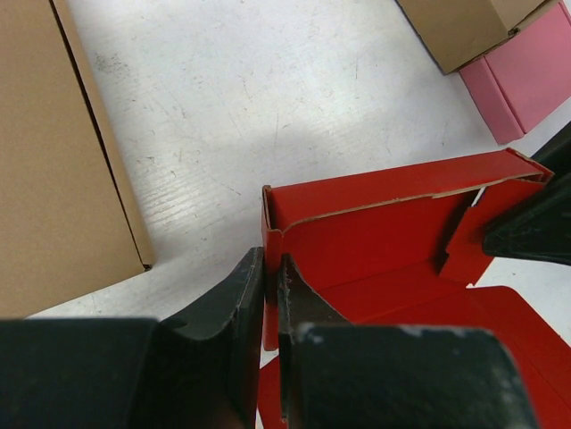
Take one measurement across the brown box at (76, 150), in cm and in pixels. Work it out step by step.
Real size: about 12.6 cm
Opposite edges: (76, 34), (76, 297)
Size in pixels = 297 - 34 = 263 px
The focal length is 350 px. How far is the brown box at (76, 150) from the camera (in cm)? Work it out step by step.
Distance = focal length * real size / size in pixels = 350 * 12.6 / 263 = 16.8 cm
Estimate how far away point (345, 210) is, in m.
0.127
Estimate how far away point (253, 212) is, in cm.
25.5
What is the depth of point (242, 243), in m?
0.251
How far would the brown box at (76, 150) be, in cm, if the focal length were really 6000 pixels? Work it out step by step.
Distance = focal length * real size / size in pixels = 6000 * 12.6 / 263 = 287.5 cm
